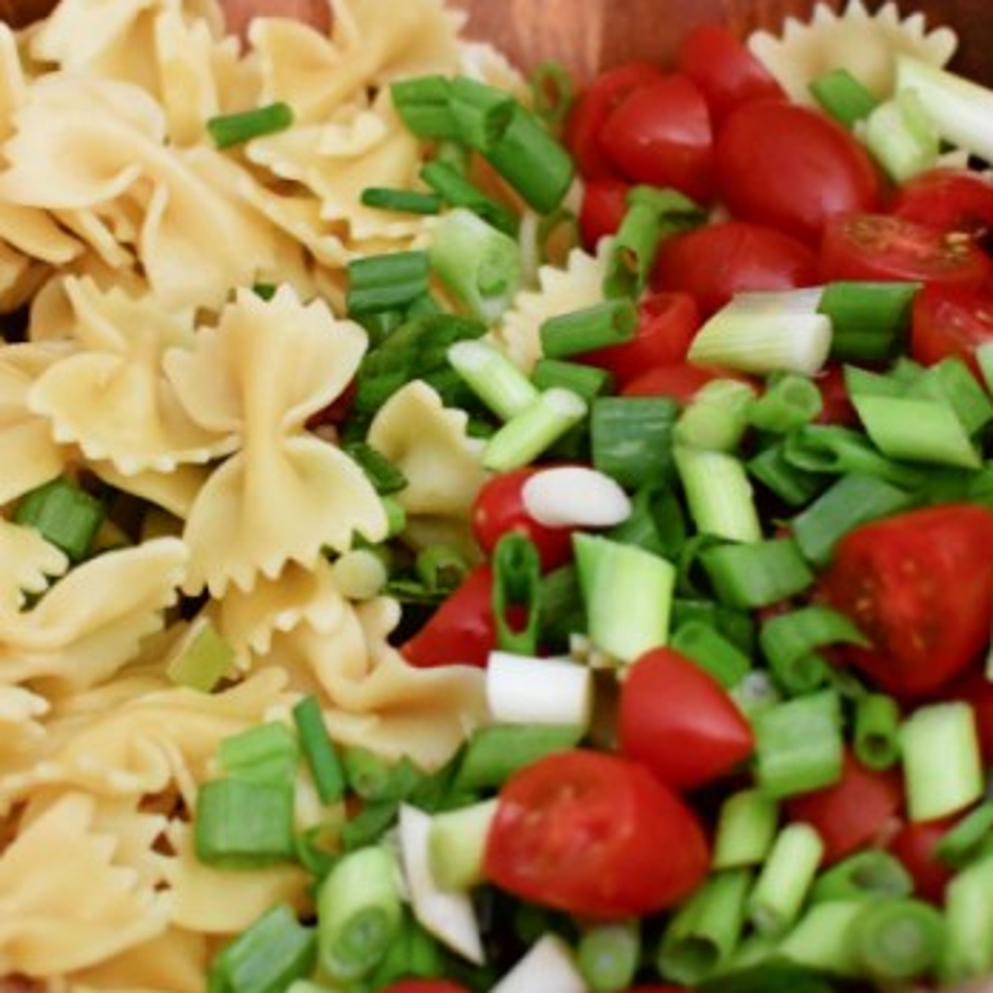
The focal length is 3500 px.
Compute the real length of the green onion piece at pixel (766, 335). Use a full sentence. Along its longest axis, the green onion piece at pixel (766, 335) measures 1.8 cm.
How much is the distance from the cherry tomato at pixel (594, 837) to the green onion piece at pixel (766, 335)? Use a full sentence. The cherry tomato at pixel (594, 837) and the green onion piece at pixel (766, 335) sit about 9.0 cm from each other.
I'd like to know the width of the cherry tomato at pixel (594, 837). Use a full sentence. For the cherry tomato at pixel (594, 837), the width is 1.8 cm.
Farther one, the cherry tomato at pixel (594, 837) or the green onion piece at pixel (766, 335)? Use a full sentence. Of the cherry tomato at pixel (594, 837) and the green onion piece at pixel (766, 335), the more distant from the viewpoint is the green onion piece.
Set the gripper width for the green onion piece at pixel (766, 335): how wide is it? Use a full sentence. The green onion piece at pixel (766, 335) is approximately 1.0 cm in width.
